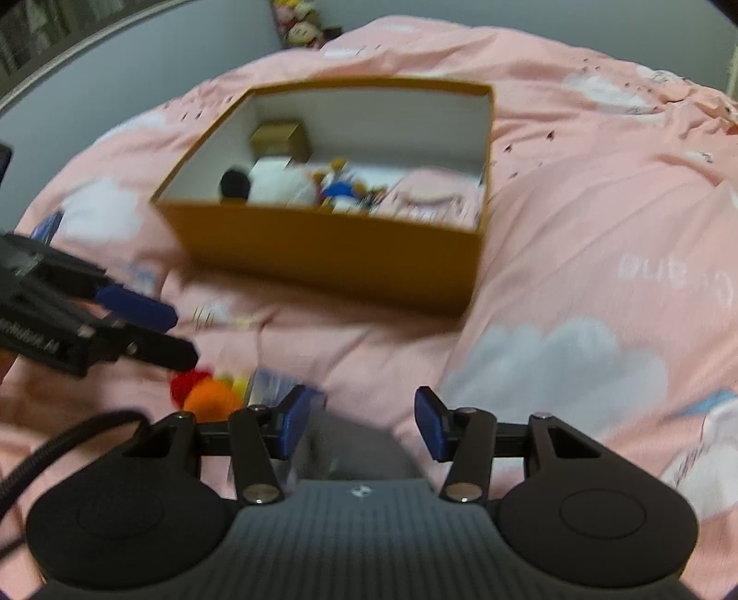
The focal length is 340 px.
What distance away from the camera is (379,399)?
0.828 ft

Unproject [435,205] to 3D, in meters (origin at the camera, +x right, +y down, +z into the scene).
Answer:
(0.061, -0.090, 0.282)

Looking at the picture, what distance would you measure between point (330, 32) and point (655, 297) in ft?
7.593

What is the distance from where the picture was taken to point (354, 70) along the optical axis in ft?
1.721

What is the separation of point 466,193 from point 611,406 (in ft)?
0.706

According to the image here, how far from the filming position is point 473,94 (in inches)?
11.62

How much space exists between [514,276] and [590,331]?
7.7 cm

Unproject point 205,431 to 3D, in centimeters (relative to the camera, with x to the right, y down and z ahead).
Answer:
(-4.5, 3.4, 8.6)

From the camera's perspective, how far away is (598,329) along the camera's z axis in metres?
0.157

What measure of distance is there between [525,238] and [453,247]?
0.223 ft

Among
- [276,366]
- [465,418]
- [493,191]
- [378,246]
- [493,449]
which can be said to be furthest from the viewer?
[493,191]

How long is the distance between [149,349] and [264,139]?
1.111 feet

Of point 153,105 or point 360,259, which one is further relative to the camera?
point 153,105

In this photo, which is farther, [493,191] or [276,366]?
[493,191]

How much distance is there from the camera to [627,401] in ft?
0.415

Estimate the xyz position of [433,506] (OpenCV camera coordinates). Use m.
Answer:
(0.012, 0.033, 0.051)

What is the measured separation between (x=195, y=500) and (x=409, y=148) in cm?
42.2

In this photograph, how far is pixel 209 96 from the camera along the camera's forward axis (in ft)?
1.787

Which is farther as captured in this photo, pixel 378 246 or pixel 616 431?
pixel 378 246

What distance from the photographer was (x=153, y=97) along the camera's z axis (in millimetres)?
1093

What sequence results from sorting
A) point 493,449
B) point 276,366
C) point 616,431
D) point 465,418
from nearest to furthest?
point 493,449 < point 465,418 < point 616,431 < point 276,366

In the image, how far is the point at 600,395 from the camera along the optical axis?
0.142 metres

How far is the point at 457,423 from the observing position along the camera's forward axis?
97 mm
